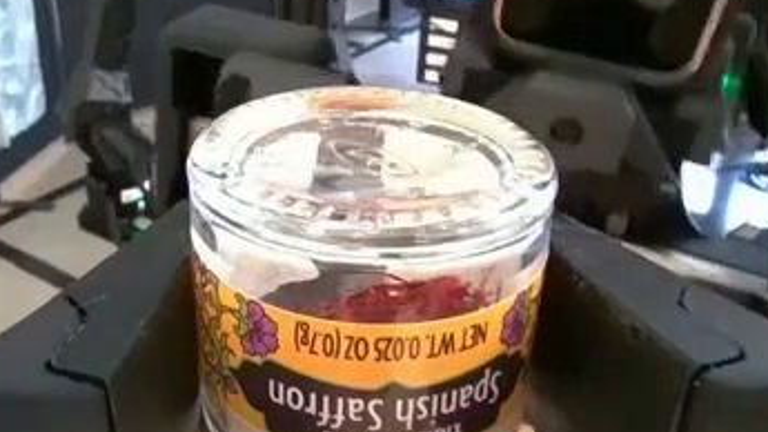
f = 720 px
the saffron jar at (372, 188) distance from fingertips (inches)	1.6
